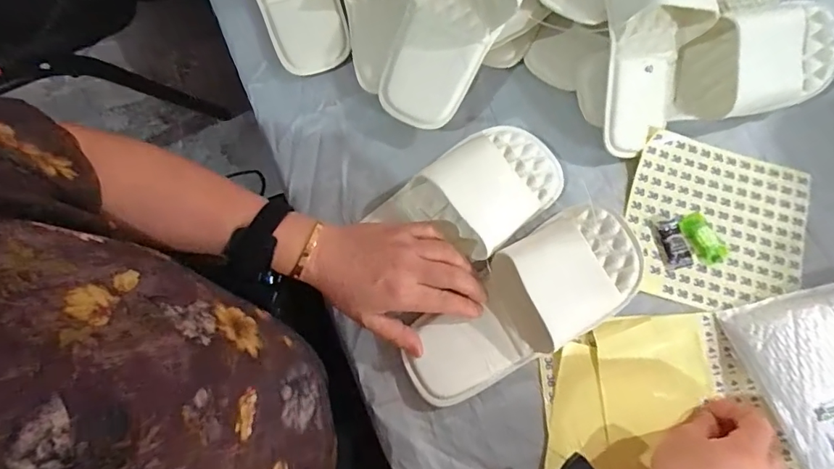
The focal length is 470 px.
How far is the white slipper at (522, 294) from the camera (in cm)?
42.0
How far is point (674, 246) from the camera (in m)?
0.45
